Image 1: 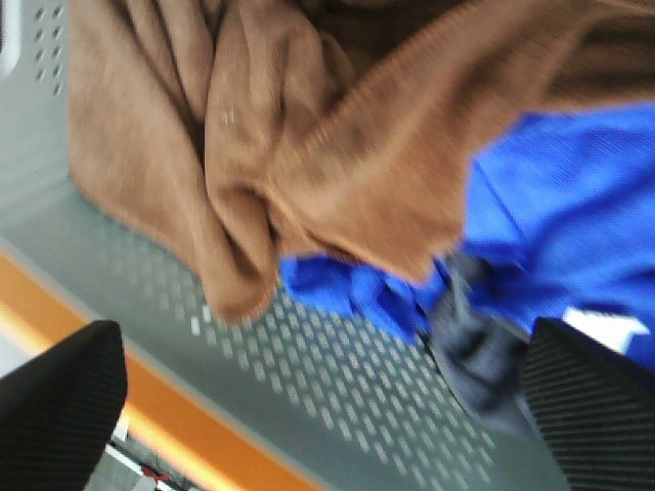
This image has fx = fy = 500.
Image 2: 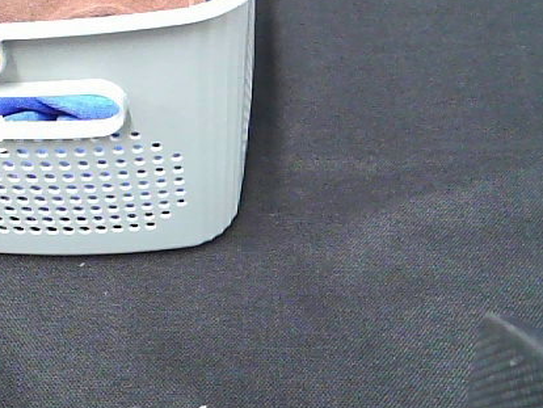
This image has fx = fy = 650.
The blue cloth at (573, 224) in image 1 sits 0.235 metres from the camera.
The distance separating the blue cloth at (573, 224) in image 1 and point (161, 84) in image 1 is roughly 0.215 metres.
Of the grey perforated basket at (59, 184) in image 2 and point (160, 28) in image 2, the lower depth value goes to point (160, 28) in image 2.
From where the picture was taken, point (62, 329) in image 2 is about 0.388 metres away.
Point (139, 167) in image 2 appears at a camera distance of 0.351 metres.
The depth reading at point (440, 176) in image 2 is 0.481 metres.
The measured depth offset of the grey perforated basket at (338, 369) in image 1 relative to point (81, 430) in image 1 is 0.185 metres.
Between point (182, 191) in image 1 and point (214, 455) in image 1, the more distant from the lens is point (182, 191) in image 1.
